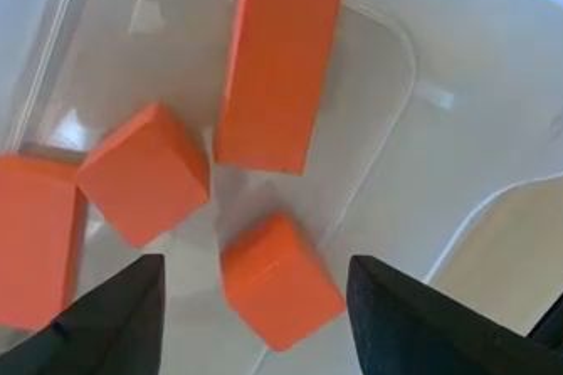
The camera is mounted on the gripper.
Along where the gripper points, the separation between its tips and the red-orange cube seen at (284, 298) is 58 mm.
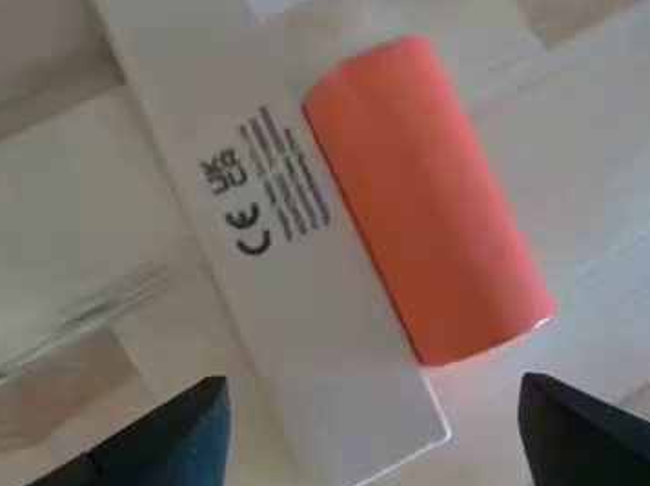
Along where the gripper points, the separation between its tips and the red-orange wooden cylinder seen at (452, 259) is 16 mm.
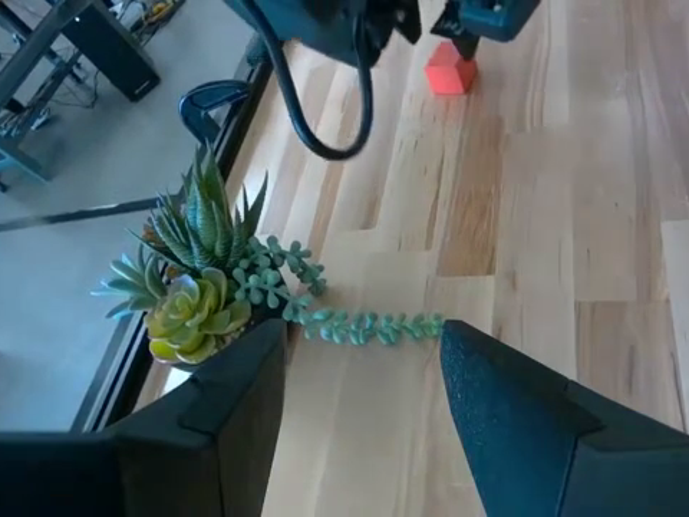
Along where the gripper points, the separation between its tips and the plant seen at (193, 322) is 156 mm.
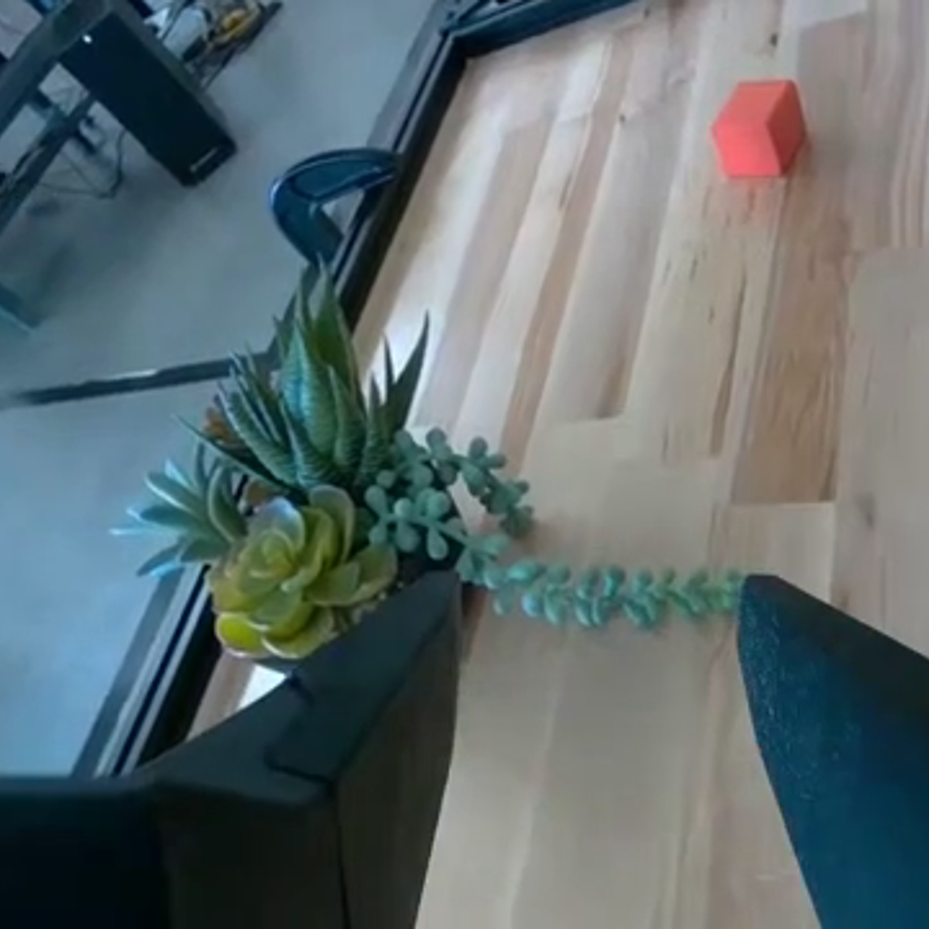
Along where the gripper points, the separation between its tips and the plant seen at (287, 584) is 154 mm.
